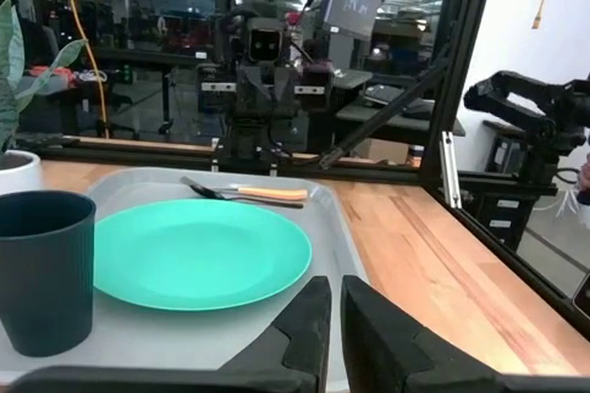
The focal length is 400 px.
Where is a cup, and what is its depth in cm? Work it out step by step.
Pixel: (37, 221)
Opposite edges: (14, 193), (84, 338)
Size in the image = √((84 - 14)² + (338 - 193)²) = 161 px
Physical size ≈ 12.2 cm
Distance = focal length × physical size / size in the image = 400 × 12.2 / 161 = 30.3 cm
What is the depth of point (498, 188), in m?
0.814
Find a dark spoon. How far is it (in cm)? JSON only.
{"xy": [199, 189], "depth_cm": 63.2}
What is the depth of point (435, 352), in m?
0.064
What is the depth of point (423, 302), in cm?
42.3
